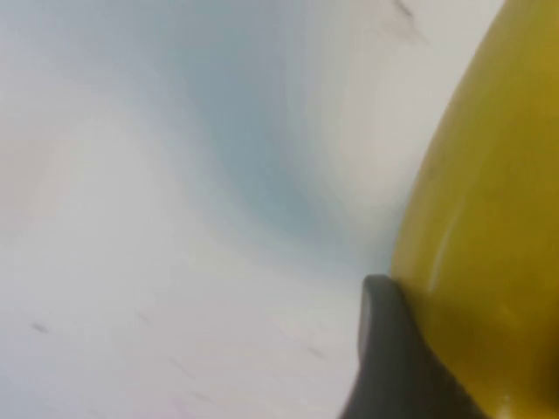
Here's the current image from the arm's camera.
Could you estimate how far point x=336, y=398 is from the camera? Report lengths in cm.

22.8

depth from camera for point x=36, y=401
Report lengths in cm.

24.1

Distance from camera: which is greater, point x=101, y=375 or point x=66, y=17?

point x=101, y=375

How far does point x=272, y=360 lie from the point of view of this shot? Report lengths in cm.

22.5

